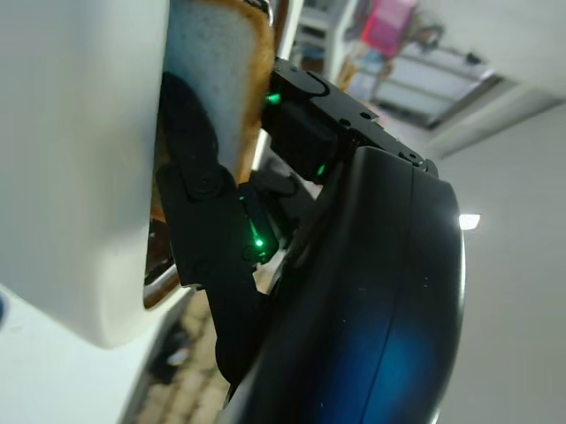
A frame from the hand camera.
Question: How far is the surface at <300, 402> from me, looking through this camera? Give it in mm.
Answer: The distance between the lens and the surface at <300, 402> is 50 millimetres.

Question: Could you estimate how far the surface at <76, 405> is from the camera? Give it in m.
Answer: Measured from the camera, the surface at <76, 405> is 0.420 metres away.

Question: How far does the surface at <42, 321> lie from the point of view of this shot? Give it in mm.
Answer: Looking through the camera, the surface at <42, 321> is about 266 millimetres away.

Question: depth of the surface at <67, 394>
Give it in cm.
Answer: The distance between the lens and the surface at <67, 394> is 37.8 centimetres.

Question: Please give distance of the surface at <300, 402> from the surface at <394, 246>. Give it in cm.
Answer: The segment joining the surface at <300, 402> and the surface at <394, 246> has a length of 3.8 centimetres.

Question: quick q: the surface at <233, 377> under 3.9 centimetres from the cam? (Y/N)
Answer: N

